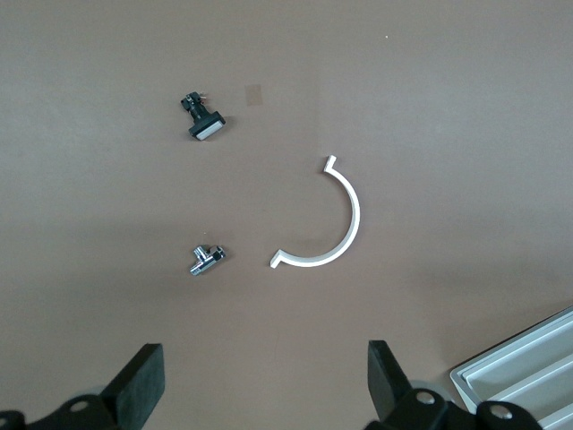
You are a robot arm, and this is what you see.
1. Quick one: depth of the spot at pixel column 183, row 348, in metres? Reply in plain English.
From where the picture was taken, the spot at pixel column 183, row 348 is about 0.576 metres away.
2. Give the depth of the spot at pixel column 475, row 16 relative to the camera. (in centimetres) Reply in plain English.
The depth of the spot at pixel column 475, row 16 is 51.2 centimetres.
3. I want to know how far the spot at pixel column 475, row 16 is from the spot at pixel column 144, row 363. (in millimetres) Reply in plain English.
As the crow flies, the spot at pixel column 475, row 16 to the spot at pixel column 144, row 363 is 619 millimetres.
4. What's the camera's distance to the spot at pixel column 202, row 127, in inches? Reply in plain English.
The distance between the lens and the spot at pixel column 202, row 127 is 19.5 inches.
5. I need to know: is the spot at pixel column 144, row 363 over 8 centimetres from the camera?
Yes.
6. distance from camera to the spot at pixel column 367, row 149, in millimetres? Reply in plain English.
The distance between the lens and the spot at pixel column 367, row 149 is 537 millimetres.
